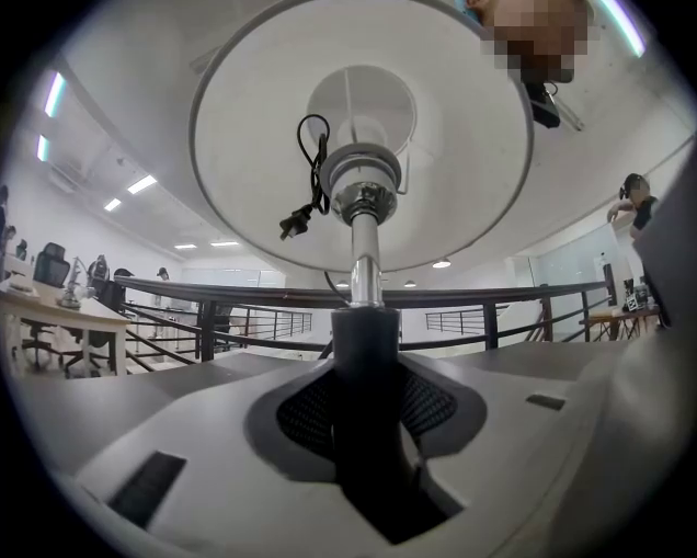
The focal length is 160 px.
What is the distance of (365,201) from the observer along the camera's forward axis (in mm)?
110

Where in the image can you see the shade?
(360,128)

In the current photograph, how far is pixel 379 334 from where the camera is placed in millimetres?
88

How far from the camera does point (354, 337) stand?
0.09 m

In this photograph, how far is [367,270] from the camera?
0.10 m

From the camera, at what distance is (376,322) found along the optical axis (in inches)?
3.49

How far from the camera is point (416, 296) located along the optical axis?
2.243ft

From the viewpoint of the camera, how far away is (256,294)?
0.67 metres

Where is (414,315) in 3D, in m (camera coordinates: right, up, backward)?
(2.544, -1.402, -6.013)

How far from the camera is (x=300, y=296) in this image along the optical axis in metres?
0.68
